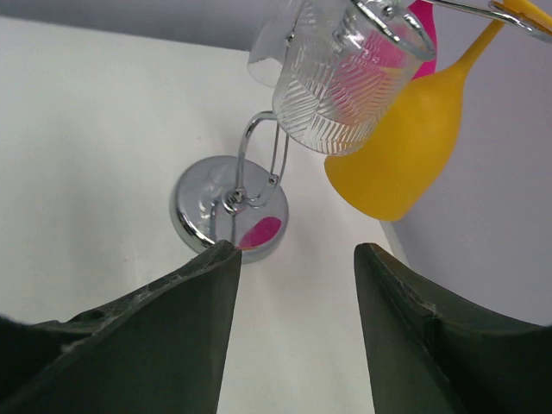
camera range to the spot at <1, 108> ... 46 centimetres.
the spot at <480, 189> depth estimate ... 45 centimetres.
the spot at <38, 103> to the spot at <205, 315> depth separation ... 38 centimetres.
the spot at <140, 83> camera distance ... 55 centimetres.
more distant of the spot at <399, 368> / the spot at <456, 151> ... The spot at <456, 151>.
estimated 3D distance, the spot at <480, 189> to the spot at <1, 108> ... 59 centimetres.
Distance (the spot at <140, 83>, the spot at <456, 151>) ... 46 centimetres.
